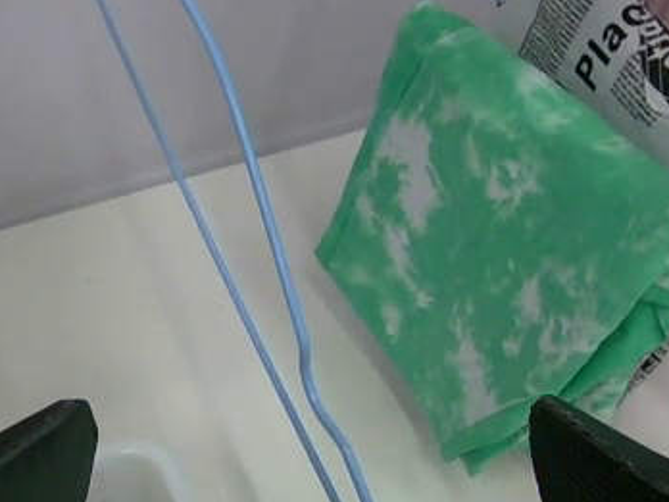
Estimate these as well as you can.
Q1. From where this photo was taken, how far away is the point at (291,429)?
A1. 59.8 cm

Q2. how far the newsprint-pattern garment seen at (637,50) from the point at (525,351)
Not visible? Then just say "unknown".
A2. 18.0 cm

